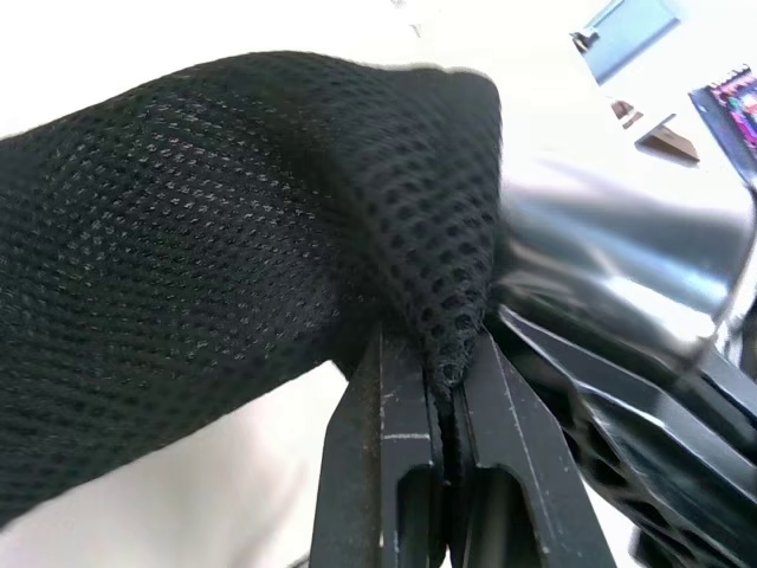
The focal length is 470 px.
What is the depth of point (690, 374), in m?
0.078
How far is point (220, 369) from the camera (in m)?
0.087
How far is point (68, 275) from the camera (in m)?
0.090
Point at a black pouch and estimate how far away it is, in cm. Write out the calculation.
Location: (213, 250)
Edges: (181, 69), (271, 390)
Size in pixels = √((271 - 181)² + (390 - 69)²) = 333 px
Real size ≈ 6.9 cm
Depth = focal length · real size / size in pixels = 470 · 6.9 / 333 = 9.7 cm
